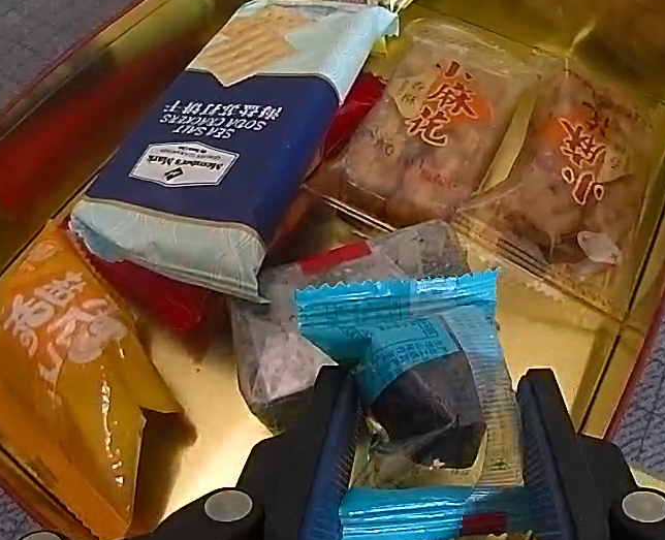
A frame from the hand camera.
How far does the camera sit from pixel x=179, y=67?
around 22.5 centimeters
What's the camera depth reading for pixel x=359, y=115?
around 19.8 centimeters
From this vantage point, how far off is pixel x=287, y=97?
around 18.0 centimeters
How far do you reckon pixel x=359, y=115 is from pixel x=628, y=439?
around 12.8 centimeters
